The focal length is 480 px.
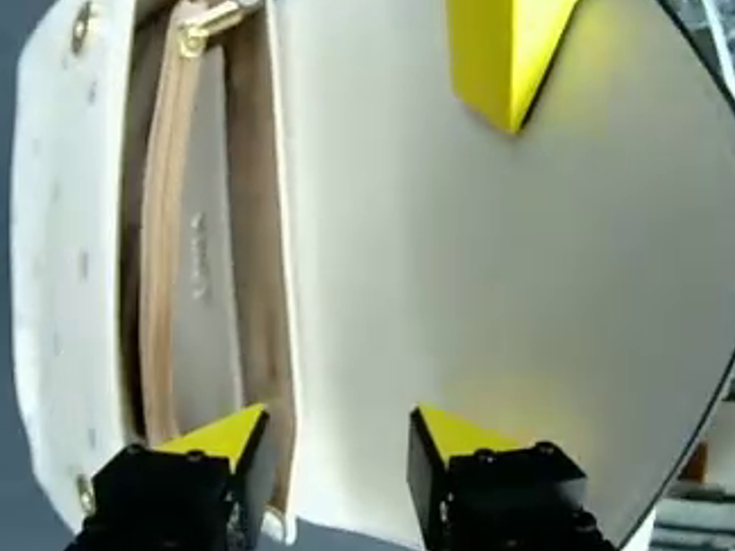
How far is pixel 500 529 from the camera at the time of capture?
69 millimetres

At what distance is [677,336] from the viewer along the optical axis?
0.226 feet

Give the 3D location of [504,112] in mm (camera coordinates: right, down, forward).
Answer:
(28, -32, 90)

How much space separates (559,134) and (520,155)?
1.0 cm

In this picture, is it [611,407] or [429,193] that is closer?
[611,407]

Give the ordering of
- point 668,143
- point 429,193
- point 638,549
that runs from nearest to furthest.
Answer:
point 668,143 < point 429,193 < point 638,549

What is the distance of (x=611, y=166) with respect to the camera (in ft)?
0.255

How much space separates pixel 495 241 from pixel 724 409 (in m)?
4.574

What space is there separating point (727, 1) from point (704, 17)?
0.186 m

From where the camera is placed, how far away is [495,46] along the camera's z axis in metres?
0.081

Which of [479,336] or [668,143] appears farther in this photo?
[479,336]

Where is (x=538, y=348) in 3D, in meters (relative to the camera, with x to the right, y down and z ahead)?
(0.035, 0.015, 0.094)

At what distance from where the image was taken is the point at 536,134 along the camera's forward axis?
0.295 feet

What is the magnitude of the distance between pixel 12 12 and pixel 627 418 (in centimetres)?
29.1

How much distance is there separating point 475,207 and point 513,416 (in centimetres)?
4.7

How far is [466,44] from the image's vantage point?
0.285ft

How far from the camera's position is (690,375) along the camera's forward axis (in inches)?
2.63

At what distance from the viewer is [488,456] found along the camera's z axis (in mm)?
88

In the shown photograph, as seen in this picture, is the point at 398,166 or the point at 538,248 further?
the point at 398,166

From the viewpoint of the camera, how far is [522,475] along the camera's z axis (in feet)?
0.267

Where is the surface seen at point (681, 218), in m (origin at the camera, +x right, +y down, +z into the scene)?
(0.052, -0.008, 0.067)

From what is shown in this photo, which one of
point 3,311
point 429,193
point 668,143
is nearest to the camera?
point 668,143
